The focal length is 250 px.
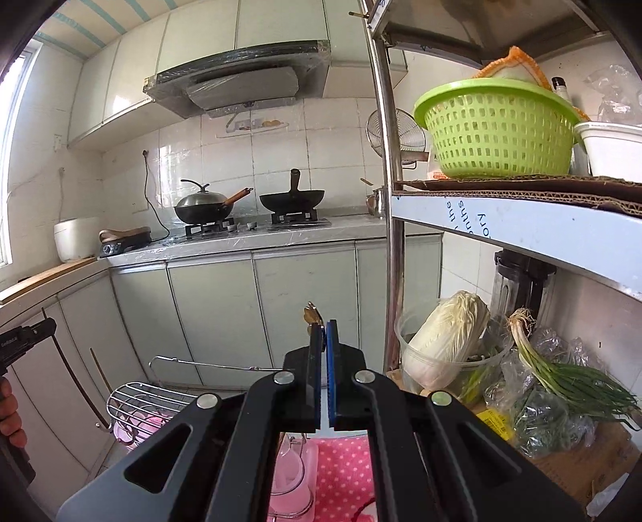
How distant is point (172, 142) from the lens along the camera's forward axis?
4.140ft

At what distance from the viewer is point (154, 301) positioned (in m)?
0.94

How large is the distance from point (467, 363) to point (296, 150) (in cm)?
138.6

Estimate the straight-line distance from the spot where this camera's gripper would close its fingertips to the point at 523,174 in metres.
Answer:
0.20

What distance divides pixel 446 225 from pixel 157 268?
1074 mm

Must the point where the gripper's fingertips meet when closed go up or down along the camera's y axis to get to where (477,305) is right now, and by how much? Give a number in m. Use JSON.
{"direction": "down", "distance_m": 0.043}

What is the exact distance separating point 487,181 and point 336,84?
4.294 feet

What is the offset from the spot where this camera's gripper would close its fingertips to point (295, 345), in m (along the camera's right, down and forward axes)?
(-0.118, 0.318, 0.910)

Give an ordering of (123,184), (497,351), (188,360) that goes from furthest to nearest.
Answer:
(123,184) → (188,360) → (497,351)

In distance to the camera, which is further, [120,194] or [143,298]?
[120,194]

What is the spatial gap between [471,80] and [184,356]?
134.2 cm

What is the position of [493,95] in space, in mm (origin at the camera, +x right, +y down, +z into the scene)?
(141, -140, 129)

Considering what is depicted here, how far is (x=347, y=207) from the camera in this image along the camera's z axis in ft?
4.81

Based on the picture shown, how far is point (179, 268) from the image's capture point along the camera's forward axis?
910mm

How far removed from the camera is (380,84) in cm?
38.1

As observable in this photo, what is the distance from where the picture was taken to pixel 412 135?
1.507 ft

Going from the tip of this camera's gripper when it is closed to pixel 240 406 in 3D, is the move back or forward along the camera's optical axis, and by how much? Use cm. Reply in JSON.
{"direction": "back", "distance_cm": 5.9}

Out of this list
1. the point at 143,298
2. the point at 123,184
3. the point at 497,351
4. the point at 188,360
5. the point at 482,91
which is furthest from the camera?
the point at 123,184

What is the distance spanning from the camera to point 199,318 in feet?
3.19

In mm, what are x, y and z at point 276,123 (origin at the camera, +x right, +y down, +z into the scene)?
(-278, -863, 1308)

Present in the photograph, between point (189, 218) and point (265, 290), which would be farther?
point (189, 218)

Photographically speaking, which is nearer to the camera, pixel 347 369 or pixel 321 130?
pixel 347 369

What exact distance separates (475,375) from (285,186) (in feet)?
4.43

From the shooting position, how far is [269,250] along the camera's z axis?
925 millimetres

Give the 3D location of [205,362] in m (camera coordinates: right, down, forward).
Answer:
(-0.568, 0.472, 1.035)

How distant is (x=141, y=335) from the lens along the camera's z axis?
97.4 cm

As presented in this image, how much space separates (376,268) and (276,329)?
0.49 m
